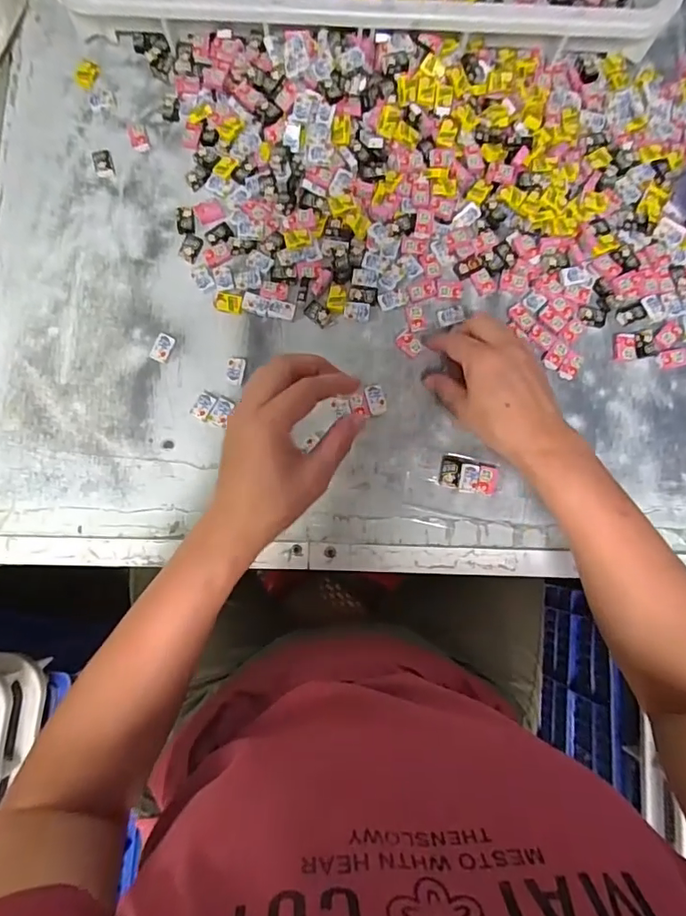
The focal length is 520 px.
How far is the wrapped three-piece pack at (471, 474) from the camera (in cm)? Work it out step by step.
Edge pixels: (439, 469), (497, 481)
Real size ≈ 5.7 cm
Size in pixels = √((497 - 439)² + (481 - 469)²) = 59 px
Distance from the camera = focal length · real size / size in pixels = 520 · 5.7 / 59 = 50.2 cm
